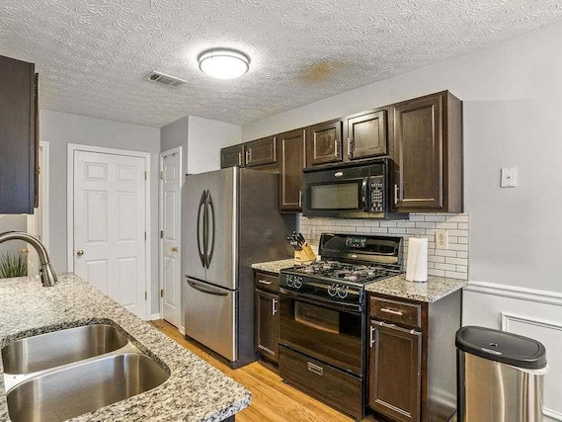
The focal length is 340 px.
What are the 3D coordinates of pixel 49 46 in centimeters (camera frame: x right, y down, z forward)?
(-151, -107, 217)

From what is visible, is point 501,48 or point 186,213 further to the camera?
point 186,213

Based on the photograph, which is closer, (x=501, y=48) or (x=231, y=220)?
(x=501, y=48)

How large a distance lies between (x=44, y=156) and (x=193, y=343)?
2.50 metres

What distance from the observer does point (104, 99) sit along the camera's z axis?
318 centimetres

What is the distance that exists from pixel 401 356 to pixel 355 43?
198 centimetres

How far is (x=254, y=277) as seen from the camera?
310 centimetres

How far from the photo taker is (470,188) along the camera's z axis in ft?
7.76

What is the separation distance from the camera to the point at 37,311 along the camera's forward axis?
1.64 meters

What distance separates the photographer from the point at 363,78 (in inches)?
110

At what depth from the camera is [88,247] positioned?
376cm

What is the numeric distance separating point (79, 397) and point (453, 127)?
97.0 inches

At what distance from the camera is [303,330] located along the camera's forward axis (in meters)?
2.57

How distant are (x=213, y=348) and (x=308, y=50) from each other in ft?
8.78

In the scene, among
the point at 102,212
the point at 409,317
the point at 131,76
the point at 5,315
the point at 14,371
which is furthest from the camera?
the point at 102,212

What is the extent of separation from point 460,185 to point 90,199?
3.67 meters

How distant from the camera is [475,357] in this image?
177 centimetres

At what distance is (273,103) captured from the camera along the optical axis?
3.40m

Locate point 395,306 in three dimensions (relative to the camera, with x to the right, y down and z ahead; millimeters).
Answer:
(697, 585, 2096)

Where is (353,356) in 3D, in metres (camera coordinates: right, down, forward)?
(0.48, 0.96, 2.26)

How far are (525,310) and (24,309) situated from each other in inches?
112

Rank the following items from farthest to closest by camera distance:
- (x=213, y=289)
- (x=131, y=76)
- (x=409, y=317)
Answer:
(x=213, y=289) > (x=131, y=76) > (x=409, y=317)
